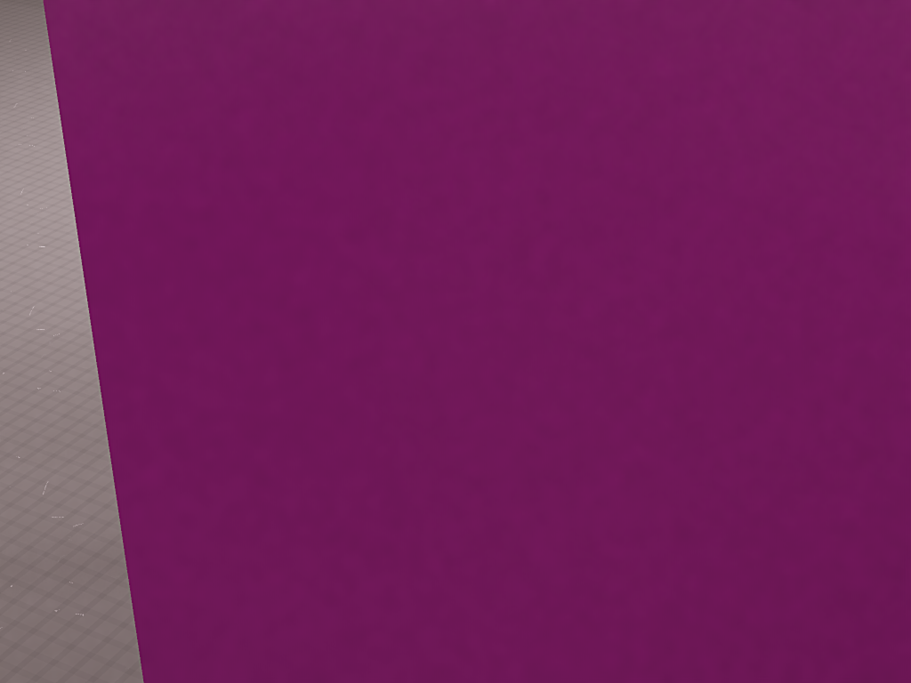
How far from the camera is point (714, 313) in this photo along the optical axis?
261 mm

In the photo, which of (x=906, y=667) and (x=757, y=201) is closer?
(x=757, y=201)

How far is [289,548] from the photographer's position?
0.325m

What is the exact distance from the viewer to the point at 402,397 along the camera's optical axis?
11.55 inches

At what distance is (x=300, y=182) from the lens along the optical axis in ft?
0.904

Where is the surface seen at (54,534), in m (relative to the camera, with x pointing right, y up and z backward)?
(-0.262, -0.126, -0.884)

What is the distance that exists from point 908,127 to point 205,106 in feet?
0.445

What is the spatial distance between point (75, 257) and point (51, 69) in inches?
22.39

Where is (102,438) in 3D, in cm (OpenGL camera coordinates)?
(-25.6, -7.1, -98.1)

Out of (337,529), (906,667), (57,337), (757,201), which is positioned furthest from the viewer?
(57,337)

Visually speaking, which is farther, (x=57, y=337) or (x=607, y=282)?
(x=57, y=337)

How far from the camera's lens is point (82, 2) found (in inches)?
10.68

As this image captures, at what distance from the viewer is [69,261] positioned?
123.5 centimetres

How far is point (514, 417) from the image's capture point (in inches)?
11.29

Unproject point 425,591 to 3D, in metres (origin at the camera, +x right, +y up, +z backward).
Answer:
(-0.007, -0.059, -0.318)

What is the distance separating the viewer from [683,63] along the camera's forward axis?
0.240 m

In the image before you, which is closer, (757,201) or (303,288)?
(757,201)

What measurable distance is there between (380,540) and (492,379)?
0.182 ft

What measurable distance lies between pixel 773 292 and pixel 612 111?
0.151 ft

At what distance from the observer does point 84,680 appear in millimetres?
766

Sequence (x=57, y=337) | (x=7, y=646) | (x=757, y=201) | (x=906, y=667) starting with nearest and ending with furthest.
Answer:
1. (x=757, y=201)
2. (x=906, y=667)
3. (x=7, y=646)
4. (x=57, y=337)

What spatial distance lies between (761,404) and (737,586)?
0.151 ft

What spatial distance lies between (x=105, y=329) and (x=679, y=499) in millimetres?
135
